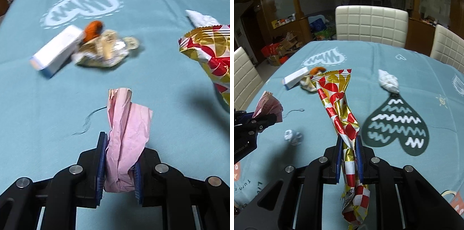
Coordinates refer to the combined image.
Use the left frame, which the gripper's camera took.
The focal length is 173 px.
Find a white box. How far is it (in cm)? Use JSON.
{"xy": [57, 51], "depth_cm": 22.9}
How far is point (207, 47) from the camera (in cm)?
13.7
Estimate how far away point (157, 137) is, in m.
0.19
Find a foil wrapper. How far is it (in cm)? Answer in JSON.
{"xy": [217, 58], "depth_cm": 13.5}
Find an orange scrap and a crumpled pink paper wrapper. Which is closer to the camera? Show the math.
Orange scrap: pixel (92, 28), depth ~ 25.1 cm
Crumpled pink paper wrapper: pixel (127, 123), depth ~ 9.4 cm
Compare the depths: 9.4 < 25.1
Answer: crumpled pink paper wrapper
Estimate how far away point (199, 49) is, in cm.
12.8
